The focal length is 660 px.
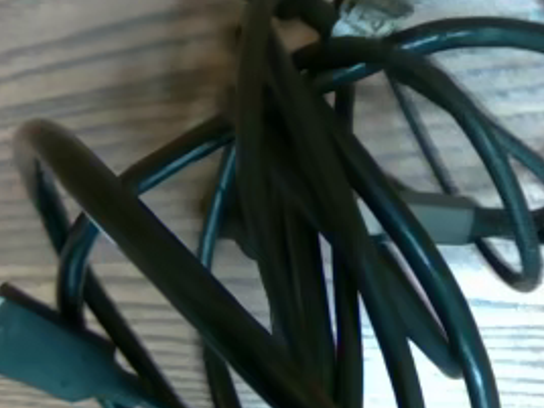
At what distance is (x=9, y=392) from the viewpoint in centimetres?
25.0

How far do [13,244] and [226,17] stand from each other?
0.103 m

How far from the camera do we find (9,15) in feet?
0.670

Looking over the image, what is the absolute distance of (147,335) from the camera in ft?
0.769

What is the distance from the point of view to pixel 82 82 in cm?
20.8

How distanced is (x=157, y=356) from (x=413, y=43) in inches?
5.39

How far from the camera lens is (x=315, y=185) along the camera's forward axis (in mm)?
131

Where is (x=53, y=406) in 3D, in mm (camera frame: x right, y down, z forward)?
(-78, 74, 250)

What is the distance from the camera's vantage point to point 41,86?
210 millimetres

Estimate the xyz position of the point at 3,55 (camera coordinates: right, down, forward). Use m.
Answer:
(-0.077, -0.043, 0.208)

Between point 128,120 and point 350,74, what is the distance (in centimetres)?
7.0

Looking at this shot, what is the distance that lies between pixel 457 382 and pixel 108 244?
0.422ft

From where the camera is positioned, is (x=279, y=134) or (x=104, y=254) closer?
(x=279, y=134)

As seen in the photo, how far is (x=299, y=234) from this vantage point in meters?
0.135

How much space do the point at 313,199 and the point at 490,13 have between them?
9.3 cm

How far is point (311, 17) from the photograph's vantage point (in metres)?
0.181

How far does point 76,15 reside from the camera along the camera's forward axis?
0.201 m

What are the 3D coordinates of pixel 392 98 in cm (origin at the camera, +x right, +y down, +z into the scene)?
(3.6, -3.2, 19.6)

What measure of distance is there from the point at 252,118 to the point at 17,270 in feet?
0.434
